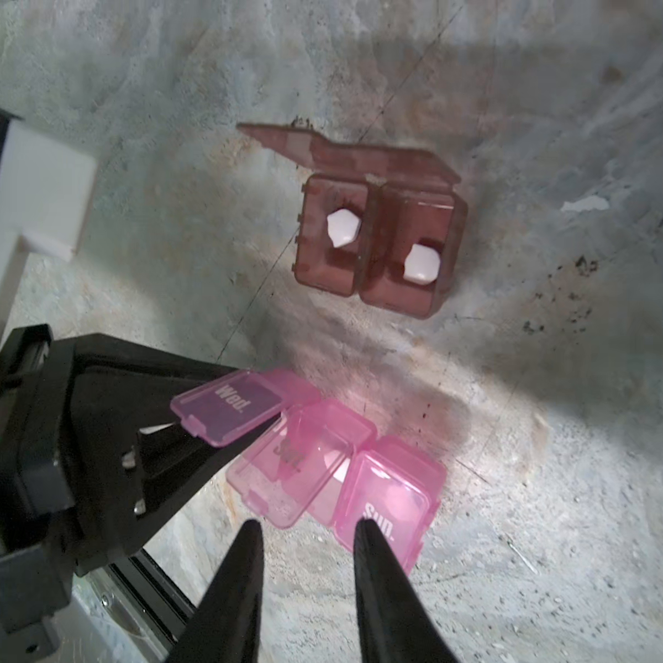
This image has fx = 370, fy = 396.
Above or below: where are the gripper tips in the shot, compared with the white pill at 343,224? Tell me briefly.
In the shot, the gripper tips are below the white pill at 343,224.
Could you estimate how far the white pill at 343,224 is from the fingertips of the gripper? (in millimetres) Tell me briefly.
I estimate 106 mm.
